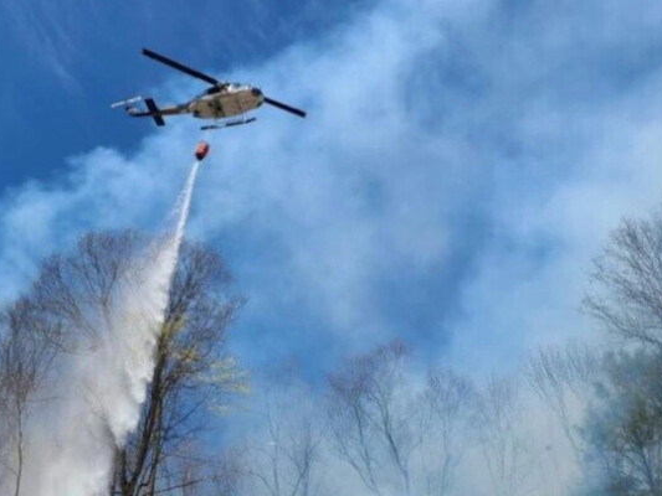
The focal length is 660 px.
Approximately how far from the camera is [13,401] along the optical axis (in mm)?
22227

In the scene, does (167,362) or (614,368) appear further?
(614,368)

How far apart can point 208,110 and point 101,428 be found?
35.5ft

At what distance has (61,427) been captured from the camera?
2116 centimetres

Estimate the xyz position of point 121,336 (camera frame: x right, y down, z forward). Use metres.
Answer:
(-6.77, 2.86, 21.01)

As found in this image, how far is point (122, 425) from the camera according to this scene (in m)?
20.0

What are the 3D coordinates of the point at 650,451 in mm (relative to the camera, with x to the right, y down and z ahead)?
(13214, 8481, 28346)

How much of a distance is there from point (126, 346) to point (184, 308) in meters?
2.28

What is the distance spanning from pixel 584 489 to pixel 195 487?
17512mm

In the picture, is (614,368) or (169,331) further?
(614,368)

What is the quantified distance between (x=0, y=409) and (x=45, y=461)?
8.75 feet

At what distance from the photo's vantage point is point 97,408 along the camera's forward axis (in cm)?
2006

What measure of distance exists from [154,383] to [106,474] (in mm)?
2949

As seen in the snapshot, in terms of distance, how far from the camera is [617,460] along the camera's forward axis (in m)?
29.6

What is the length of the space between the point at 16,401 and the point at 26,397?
387mm

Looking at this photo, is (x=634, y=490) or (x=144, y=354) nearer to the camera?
(x=144, y=354)

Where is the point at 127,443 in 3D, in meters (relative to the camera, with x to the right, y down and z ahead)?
(-6.21, 5.95, 19.87)

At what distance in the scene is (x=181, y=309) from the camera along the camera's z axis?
21.9 meters

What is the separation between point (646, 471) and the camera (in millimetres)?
28032

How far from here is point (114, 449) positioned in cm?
1968

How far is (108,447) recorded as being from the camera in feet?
64.5
